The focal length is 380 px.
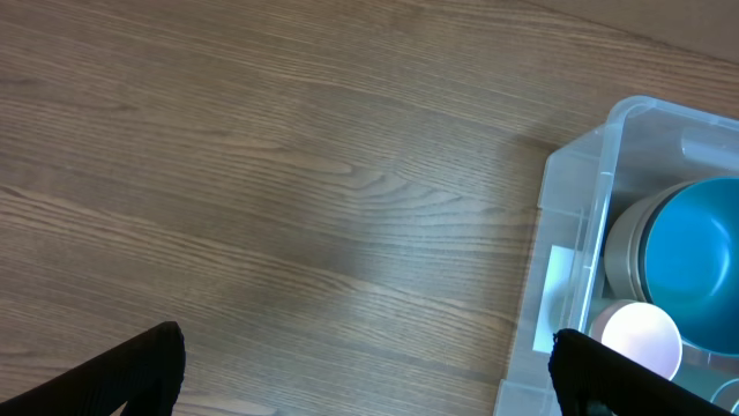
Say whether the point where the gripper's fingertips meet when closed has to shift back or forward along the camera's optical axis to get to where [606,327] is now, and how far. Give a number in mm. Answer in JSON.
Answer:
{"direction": "forward", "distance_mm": 235}

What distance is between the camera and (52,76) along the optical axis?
16.52 inches

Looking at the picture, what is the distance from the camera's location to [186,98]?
1.402 ft

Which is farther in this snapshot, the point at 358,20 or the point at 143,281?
the point at 358,20

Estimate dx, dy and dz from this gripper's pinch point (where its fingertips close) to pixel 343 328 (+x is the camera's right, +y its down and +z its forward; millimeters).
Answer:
(-31, 101, 329)

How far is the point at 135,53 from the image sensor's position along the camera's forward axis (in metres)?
0.427

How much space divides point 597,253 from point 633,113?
0.125 metres

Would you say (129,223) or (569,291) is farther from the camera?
(129,223)

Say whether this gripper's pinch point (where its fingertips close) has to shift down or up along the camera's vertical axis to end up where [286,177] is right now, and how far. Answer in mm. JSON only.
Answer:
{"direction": "up", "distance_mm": 71}

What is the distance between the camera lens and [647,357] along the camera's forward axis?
33.2cm

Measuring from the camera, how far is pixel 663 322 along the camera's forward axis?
1.094 feet

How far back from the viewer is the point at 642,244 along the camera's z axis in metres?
0.362

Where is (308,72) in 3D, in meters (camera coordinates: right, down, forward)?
(-0.074, -0.161, 0.438)

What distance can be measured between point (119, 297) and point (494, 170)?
1.476ft

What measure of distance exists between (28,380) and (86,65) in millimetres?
352

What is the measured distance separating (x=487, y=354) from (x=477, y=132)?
10.24 inches

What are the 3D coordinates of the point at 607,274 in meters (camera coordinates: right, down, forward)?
(0.264, 0.072, 0.416)

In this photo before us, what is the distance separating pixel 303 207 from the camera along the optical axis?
0.429m

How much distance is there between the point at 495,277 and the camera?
1.439ft

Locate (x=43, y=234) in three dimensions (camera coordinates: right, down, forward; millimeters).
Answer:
(-363, 27, 409)

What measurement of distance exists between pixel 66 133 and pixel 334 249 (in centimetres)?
32.8

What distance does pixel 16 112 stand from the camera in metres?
0.415

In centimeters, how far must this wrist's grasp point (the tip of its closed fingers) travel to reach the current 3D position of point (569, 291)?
28.9

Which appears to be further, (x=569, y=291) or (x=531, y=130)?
(x=531, y=130)

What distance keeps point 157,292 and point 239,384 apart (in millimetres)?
136
